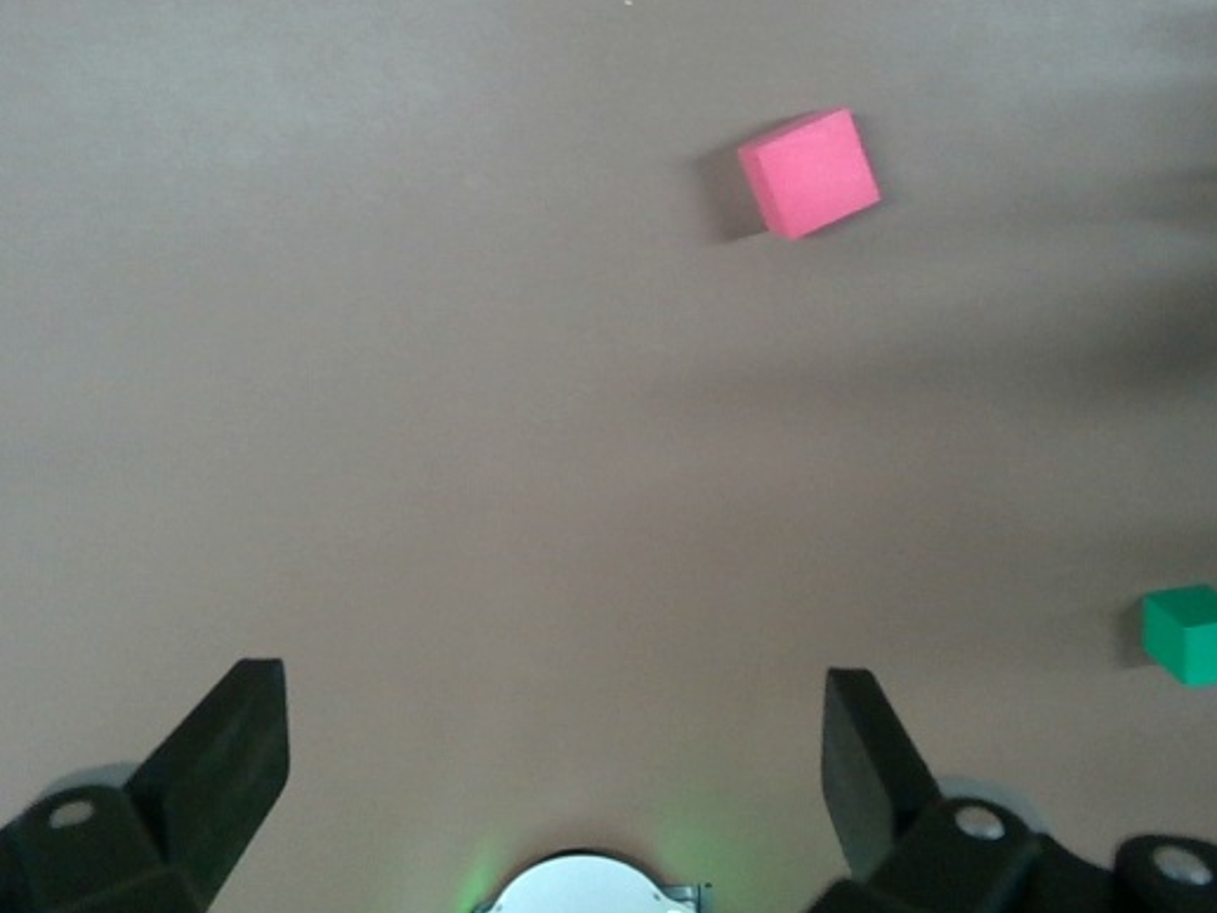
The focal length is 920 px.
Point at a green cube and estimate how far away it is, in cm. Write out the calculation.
Pixel: (1196, 633)
Endpoints: (1195, 586), (1202, 684)
Size in pixels = sqrt((1202 - 1195)**2 + (684 - 586)**2) = 98 px
Real size ~ 7.2 cm
Distance from the camera = focal length * real size / size in pixels = 920 * 7.2 / 98 = 67.6 cm
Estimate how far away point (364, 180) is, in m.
0.59
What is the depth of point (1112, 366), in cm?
64.4
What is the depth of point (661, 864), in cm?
73.4
